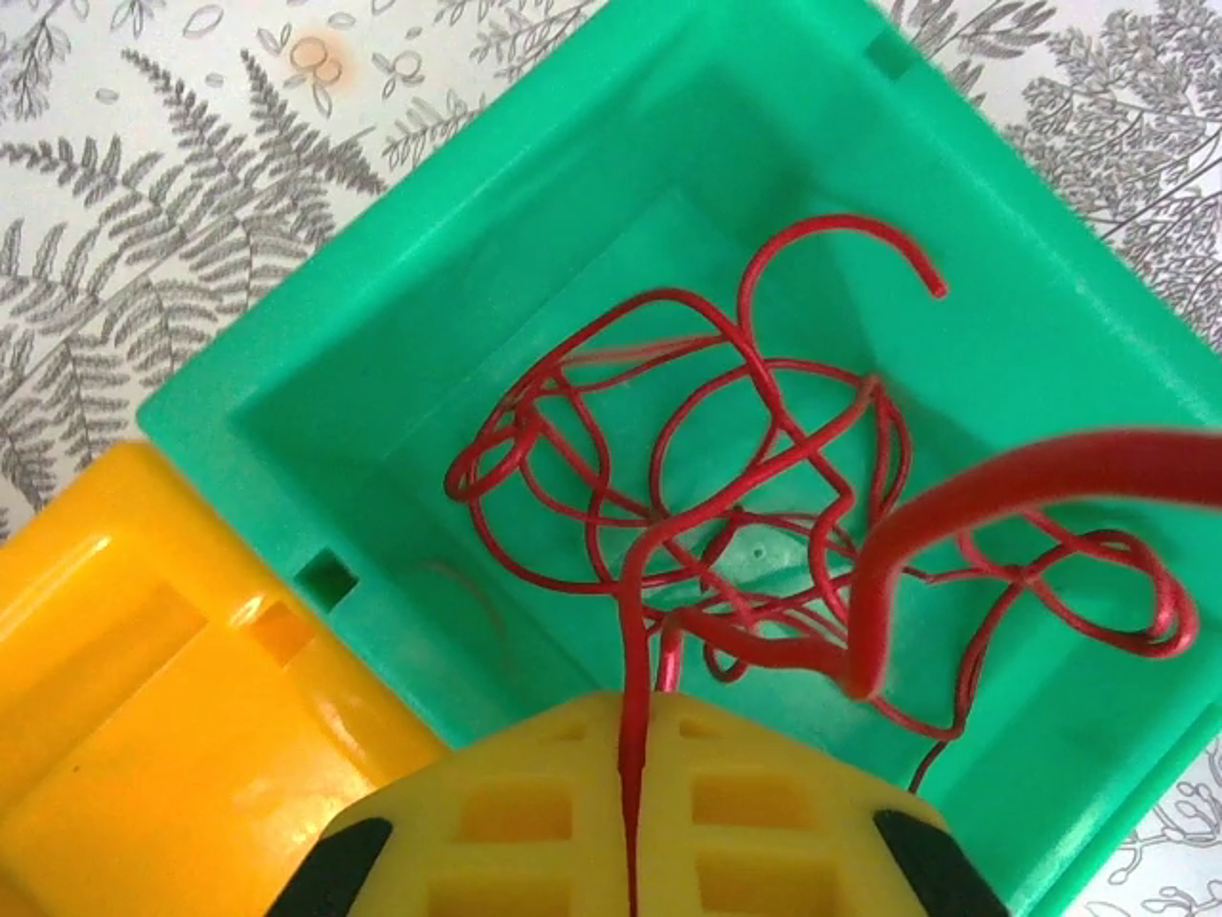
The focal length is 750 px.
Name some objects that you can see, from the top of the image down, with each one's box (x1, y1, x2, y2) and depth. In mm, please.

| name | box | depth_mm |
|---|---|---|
| green plastic bin | [141, 0, 1222, 915] | 153 |
| yellow plastic bin | [0, 445, 443, 917] | 168 |

